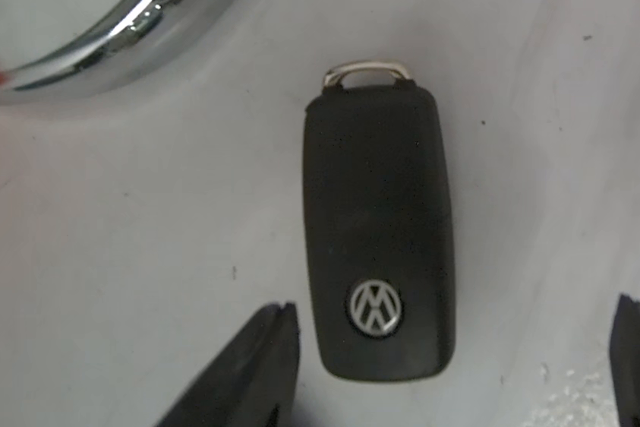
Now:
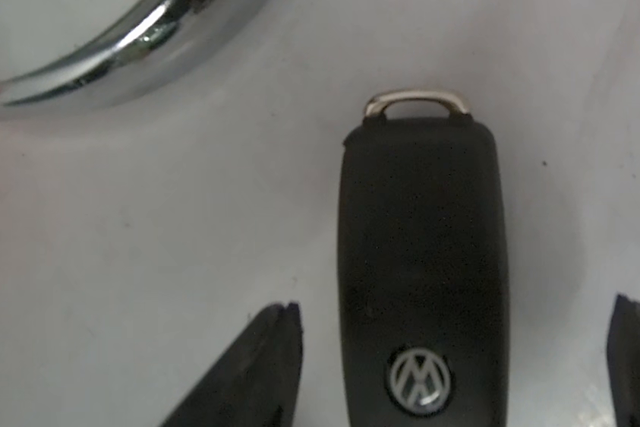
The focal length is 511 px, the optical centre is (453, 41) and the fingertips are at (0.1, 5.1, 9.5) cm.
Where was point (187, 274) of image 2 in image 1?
[178, 234]
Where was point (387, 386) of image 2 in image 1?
[348, 313]
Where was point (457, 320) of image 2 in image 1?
[405, 252]
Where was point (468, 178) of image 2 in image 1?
[412, 135]
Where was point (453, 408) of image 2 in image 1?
[405, 328]
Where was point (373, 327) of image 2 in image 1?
[334, 263]
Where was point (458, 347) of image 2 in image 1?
[406, 275]
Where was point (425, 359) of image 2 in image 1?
[379, 289]
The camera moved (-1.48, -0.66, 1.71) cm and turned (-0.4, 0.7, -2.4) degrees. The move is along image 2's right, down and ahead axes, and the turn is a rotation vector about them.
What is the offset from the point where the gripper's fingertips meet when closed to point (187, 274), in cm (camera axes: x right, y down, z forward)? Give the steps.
In image 1: (178, 234)
Lens distortion: small
With the camera's turn undone = (178, 234) rotated by (0.4, -0.7, 2.4) degrees = (163, 219)
Parallax in y = 219 − 274 = -55 px
Pixels from centre = 219 − 41 = 178 px
Depth = (focal length × move down − pixels from centre × move ahead) / parallax = (511 × (-0.66) − 178 × 1.71) / (-55) = (-337.26 − 304.38) / (-55) = -641.64 / (-55) = 11.7 cm
Right of the camera ≈ -6.1 cm
Down from the camera ≈ 5.0 cm
From the fingertips = (right, down, depth) − fingertips = (-6.1, 5.0, 11.7) − (0.1, 5.1, 9.5) = (-6.2, -0.1, 2.2) cm
Between the fingers? no
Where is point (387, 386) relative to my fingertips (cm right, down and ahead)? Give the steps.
In image 1: (348, 313)
Lens distortion: small
With the camera's turn undone = (348, 313) rotated by (0.4, -0.7, 2.4) degrees = (331, 304)
Parallax in y = 304 − 386 = -82 px
Pixels from centre = 304 − 41 = 263 px
Depth = (focal length × move down − pixels from centre × move ahead) / parallax = (511 × (-0.66) − 263 × 1.71) / (-82) = (-337.26 − 449.73) / (-82) = -786.99 / (-82) = 9.6 cm
Right of the camera ≈ -1.2 cm
Down from the camera ≈ 6.0 cm
From the fingertips = (right, down, depth) − fingertips = (-1.2, 6.0, 9.6) − (0.1, 5.1, 9.5) = (-1.3, 0.9, 0.1) cm
Between the fingers? yes
